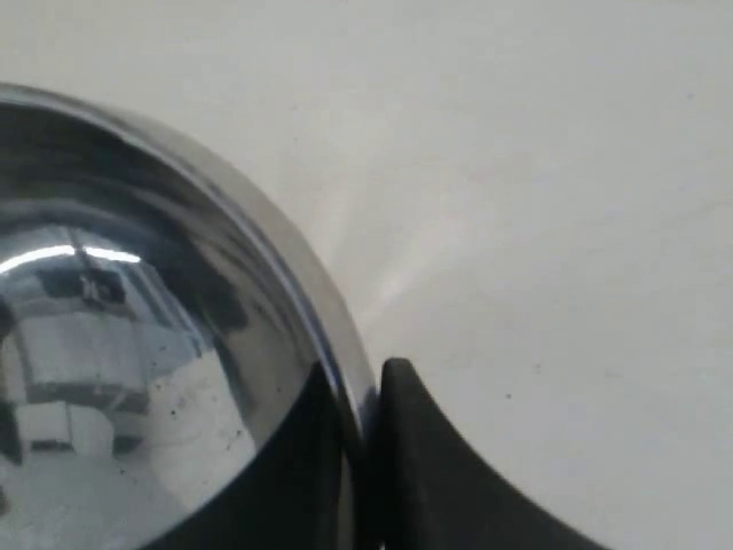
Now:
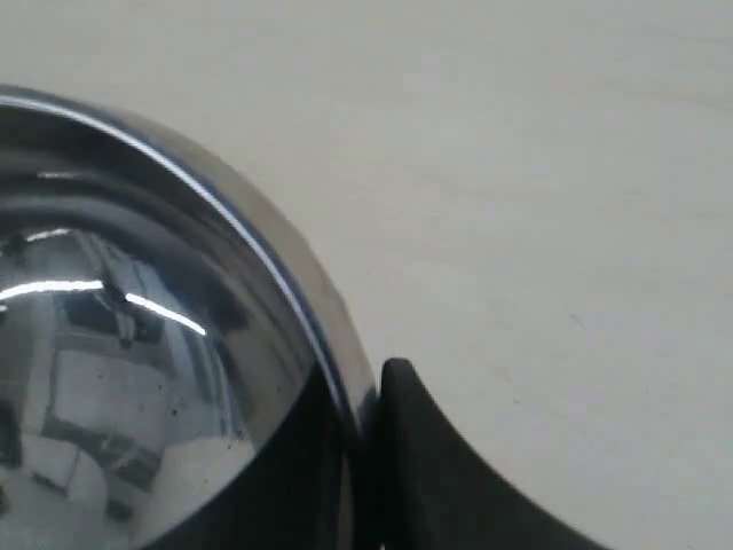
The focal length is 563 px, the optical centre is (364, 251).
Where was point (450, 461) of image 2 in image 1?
on the gripper
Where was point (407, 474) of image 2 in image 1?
on the gripper
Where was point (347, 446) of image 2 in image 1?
on the gripper
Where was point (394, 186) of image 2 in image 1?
out of view
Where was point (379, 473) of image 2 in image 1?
on the gripper
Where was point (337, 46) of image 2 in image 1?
out of view
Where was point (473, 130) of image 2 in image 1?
out of view
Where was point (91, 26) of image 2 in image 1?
out of view
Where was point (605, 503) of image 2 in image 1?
out of view
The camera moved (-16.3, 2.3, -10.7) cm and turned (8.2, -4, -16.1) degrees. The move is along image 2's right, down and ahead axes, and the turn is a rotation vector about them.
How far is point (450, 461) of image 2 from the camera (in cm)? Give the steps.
In image 1: it moves with the camera, so can't triangulate
Depth by eye ≈ 7.9 cm
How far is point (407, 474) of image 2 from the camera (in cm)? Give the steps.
In image 1: it moves with the camera, so can't triangulate
Depth by eye ≈ 7.6 cm
